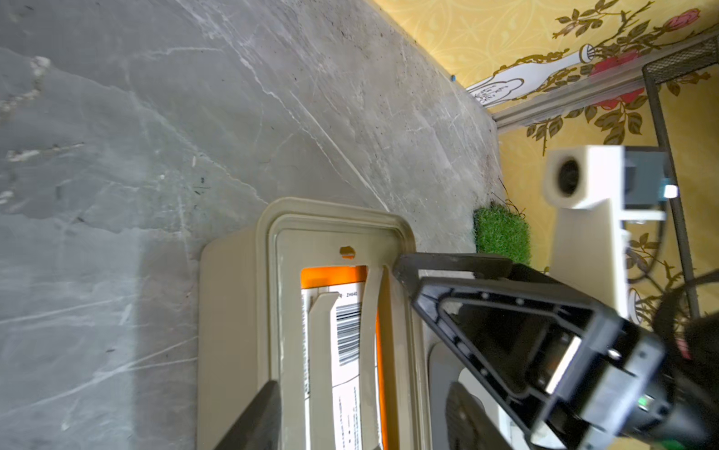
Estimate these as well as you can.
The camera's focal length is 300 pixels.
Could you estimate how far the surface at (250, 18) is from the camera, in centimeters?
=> around 26.1 centimeters
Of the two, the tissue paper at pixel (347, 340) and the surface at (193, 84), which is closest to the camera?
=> the tissue paper at pixel (347, 340)
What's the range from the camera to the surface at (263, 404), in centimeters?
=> around 8.4 centimeters
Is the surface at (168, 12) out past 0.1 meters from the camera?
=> yes
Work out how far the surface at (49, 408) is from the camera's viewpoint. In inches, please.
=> around 5.8 inches
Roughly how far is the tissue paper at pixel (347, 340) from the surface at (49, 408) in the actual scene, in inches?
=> around 5.9 inches
